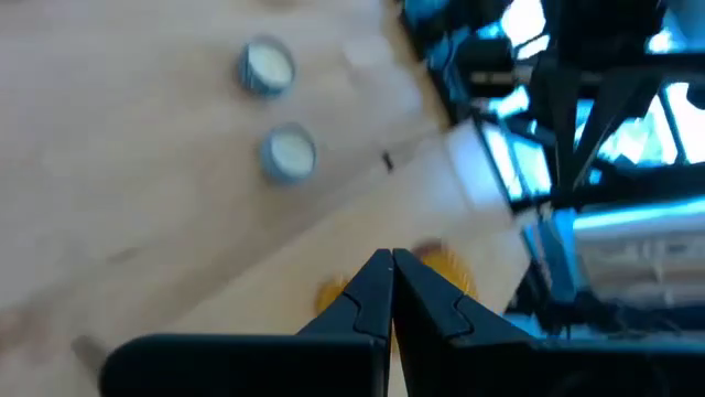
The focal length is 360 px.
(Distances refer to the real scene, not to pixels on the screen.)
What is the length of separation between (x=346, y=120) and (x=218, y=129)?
18.3cm

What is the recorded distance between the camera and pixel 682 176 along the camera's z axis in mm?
493

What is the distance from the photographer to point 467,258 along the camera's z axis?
0.362 m

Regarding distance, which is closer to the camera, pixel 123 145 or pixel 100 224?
pixel 100 224

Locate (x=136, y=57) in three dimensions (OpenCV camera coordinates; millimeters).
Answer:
(-207, -136, 333)

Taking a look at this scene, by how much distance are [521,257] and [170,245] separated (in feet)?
1.281

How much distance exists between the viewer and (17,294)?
9.88 inches

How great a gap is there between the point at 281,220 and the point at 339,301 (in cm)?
33.8

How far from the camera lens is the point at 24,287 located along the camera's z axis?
0.254 meters

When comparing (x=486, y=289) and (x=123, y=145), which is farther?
(x=486, y=289)

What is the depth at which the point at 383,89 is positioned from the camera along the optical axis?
0.561m

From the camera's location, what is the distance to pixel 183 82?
1.175 ft

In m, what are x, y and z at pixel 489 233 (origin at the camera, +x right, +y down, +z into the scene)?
(0.150, 0.035, 0.398)

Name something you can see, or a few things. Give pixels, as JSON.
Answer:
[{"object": "amber holder", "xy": [441, 265]}]

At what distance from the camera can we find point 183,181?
339 millimetres

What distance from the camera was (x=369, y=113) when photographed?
1.736 ft

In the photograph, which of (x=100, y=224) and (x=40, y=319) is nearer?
(x=40, y=319)

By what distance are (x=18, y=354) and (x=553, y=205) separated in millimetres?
683
